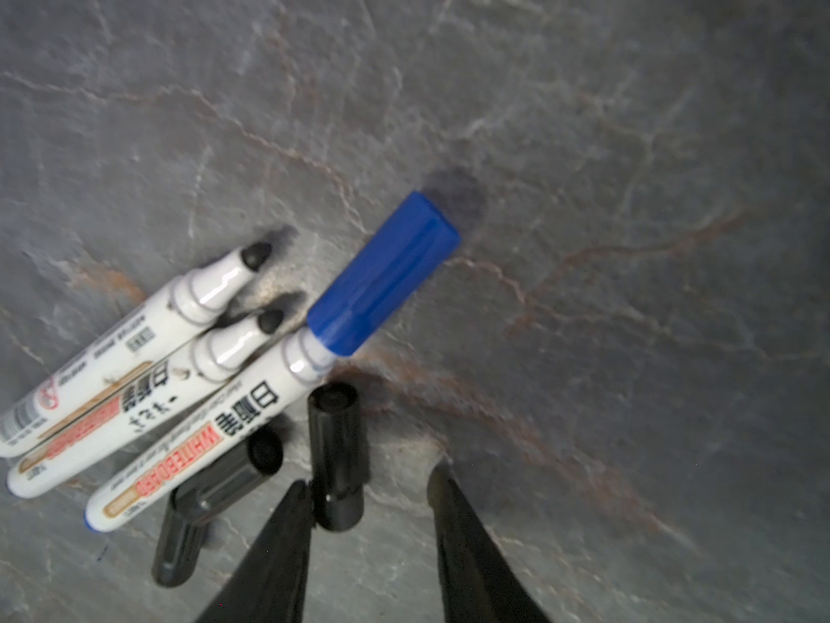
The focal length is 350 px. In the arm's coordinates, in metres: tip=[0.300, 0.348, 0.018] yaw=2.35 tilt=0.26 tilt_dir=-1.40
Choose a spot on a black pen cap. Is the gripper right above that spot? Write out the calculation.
Black pen cap: at (335, 453)
Spot straight below the gripper: (369, 499)
Error right in the image: about -0.008 m
Error up in the image: about 0.018 m
Image right, in the arm's axes = (cos(yaw), sin(yaw)) = (cos(2.35), sin(2.35)) = (-0.703, 0.711)
Image up, in the arm's axes = (-sin(yaw), cos(yaw)) = (-0.711, -0.703)
Move = error right * image right + error up * image up = -0.008 * (-0.703, 0.711) + 0.018 * (-0.711, -0.703) = (-0.007, -0.018) m
New position = tip + move = (0.300, 0.348) + (-0.007, -0.018) = (0.293, 0.330) m
Distance to move = sqrt((-0.007)^2 + (-0.018)^2) = 0.019 m
Lined up (within 0.02 m)? 0.019 < 0.02, so yes
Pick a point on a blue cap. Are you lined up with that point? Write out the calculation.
Blue cap: at (382, 275)
Spot straight below the gripper: (369, 499)
Error right in the image: about 0.004 m
Error up in the image: about 0.061 m
Image right, in the arm's axes = (cos(yaw), sin(yaw)) = (cos(2.35), sin(2.35)) = (-0.703, 0.711)
Image up, in the arm's axes = (-sin(yaw), cos(yaw)) = (-0.711, -0.703)
Move = error right * image right + error up * image up = 0.004 * (-0.703, 0.711) + 0.061 * (-0.711, -0.703) = (-0.046, -0.040) m
New position = tip + move = (0.300, 0.348) + (-0.046, -0.040) = (0.254, 0.308) m
Distance to move = sqrt((-0.046)^2 + (-0.040)^2) = 0.061 m
Lined up (within 0.02 m)? 0.061 >= 0.02, so no
